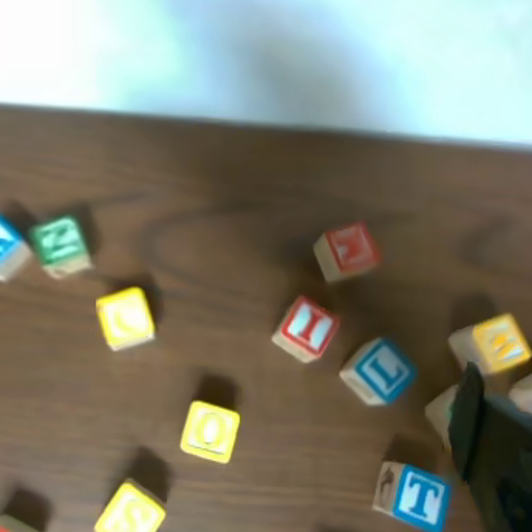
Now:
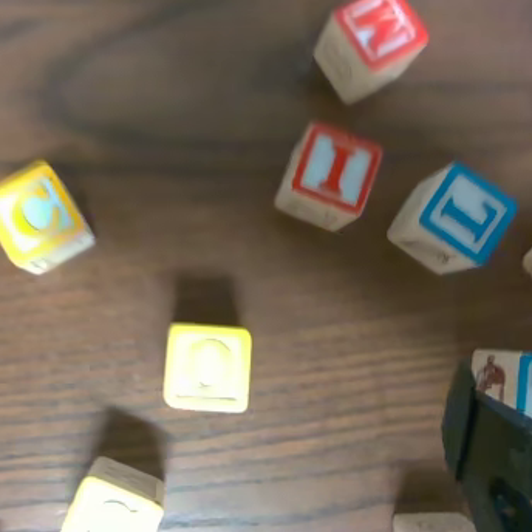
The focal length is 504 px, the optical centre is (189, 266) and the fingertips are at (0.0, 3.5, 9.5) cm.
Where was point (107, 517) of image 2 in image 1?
[131, 513]
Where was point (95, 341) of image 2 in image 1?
[142, 401]
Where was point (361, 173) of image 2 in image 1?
[324, 332]
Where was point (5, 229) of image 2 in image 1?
[108, 322]
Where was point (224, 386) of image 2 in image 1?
[218, 445]
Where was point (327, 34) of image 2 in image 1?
[320, 243]
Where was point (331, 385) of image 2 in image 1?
[285, 464]
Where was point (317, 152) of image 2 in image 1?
[300, 313]
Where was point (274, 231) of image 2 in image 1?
[267, 355]
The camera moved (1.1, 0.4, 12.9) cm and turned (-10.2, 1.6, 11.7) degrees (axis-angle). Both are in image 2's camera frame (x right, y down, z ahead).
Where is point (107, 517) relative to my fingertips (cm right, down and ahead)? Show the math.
Same point in image 1: (131, 513)
Lens distortion: small
With the camera's turn undone = (131, 513) rotated by (10.2, -1.6, -11.7) degrees = (160, 418)
Shift in y = 418 - 517 = -99 px
Pixels from centre = 418 - 266 = 152 px
Depth = (focal length · move down - pixels from centre · move ahead) / shift = (504 · 0.4 - 152 · 12.9) / (-99) = (201.6 - 1960.8) / (-99) = -1759.2 / (-99) = 17.8 cm
Right of the camera = (x - centre x) · depth / focal length = (107 - 189) · 17.8 / 504 = -2.9 cm
Down from the camera = (y - centre y) · depth / focal length = (517 - 266) · 17.8 / 504 = 8.9 cm
From the fingertips = (right, down, depth) - fingertips = (-2.9, 8.9, 17.8) - (0.0, 3.5, 9.5) = (-2.9, 5.4, 8.3) cm
Between the fingers? no
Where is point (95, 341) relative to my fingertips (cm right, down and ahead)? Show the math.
Same point in image 1: (142, 401)
Lens distortion: small
With the camera's turn undone = (142, 401) rotated by (10.2, -1.6, -11.7) degrees = (148, 317)
Shift in x = 148 - 95 = 53 px
Pixels from centre = 148 - 189 = -41 px
Depth = (focal length · move right - pixels from centre · move ahead) / shift = (504 · 1.1 - (-41) · 12.9) / 53 = (554.4 - (-528.9)) / 53 = 1083.3 / 53 = 20.4 cm
Right of the camera = (x - centre x) · depth / focal length = (95 - 189) · 20.4 / 504 = -3.8 cm
Down from the camera = (y - centre y) · depth / focal length = (341 - 266) · 20.4 / 504 = 3.0 cm
From the fingertips = (right, down, depth) - fingertips = (-3.8, 3.0, 20.4) - (0.0, 3.5, 9.5) = (-3.8, -0.5, 10.9) cm
Between the fingers? no
